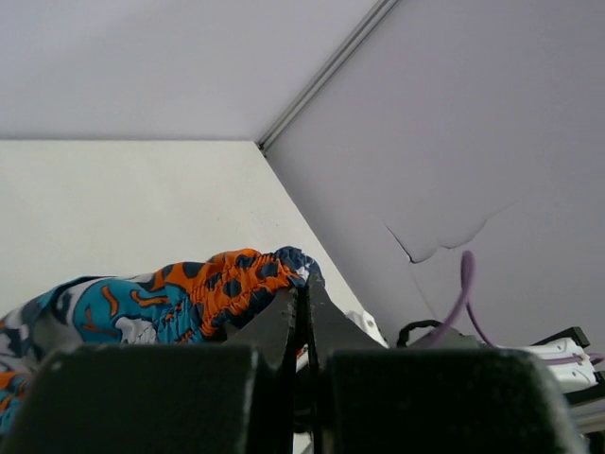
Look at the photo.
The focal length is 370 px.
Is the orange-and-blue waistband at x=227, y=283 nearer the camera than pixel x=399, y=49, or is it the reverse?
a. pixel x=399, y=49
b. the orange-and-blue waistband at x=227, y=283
b.
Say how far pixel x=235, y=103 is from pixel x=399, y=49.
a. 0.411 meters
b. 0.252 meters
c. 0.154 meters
a.
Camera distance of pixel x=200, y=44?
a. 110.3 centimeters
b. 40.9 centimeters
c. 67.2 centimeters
c.
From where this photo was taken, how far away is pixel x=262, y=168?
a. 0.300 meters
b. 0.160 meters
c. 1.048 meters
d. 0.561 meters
c.
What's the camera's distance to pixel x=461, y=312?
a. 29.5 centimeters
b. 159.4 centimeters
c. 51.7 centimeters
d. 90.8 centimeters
d.
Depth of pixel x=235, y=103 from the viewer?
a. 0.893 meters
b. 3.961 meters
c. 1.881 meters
a.
